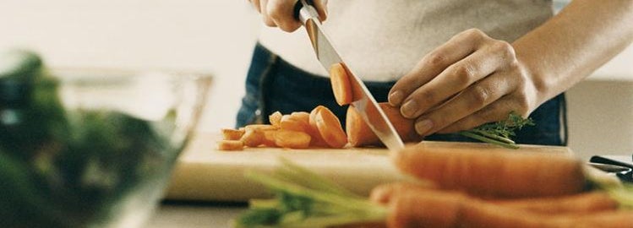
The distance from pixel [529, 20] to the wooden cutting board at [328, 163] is 0.68 m.
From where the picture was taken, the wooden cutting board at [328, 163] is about 1.23 m away.
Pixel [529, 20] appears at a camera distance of 1.81 m.
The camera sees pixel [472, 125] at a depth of 1.54 m.
